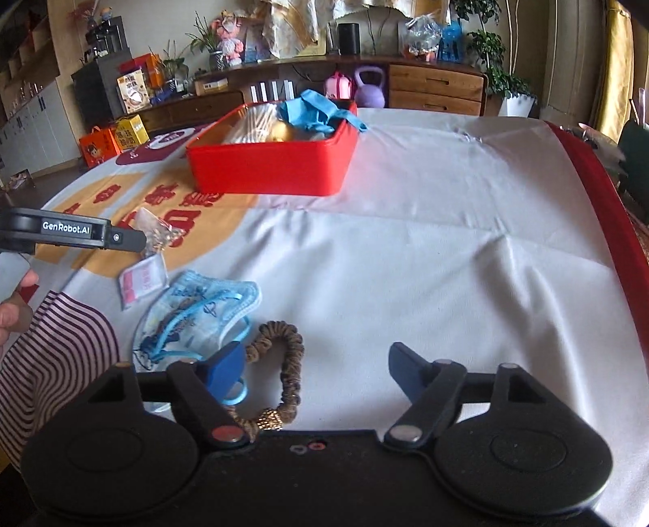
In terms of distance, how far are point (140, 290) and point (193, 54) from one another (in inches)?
85.97

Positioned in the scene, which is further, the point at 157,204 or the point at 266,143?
the point at 157,204

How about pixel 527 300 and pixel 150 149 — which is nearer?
pixel 527 300

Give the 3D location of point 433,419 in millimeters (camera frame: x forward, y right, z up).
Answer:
(60, 26, -33)

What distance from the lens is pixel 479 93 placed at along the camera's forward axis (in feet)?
3.794

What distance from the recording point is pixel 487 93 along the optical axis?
1124mm

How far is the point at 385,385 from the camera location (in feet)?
0.539

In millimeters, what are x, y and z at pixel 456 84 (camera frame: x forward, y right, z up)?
(1164, 685, 952)

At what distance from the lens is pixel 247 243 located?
10.24 inches

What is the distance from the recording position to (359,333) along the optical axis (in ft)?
0.627

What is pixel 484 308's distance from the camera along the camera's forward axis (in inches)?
7.51

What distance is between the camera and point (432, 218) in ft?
0.879

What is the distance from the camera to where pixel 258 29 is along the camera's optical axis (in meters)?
1.378

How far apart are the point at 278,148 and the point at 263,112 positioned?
0.287 feet

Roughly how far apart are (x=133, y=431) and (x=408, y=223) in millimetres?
250

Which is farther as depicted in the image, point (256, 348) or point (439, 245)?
point (439, 245)

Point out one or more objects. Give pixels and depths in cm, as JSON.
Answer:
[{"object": "brown scrunchie", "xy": [284, 365], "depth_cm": 16.8}, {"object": "blue mask", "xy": [199, 312], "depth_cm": 19.6}]

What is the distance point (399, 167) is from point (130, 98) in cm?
224.9
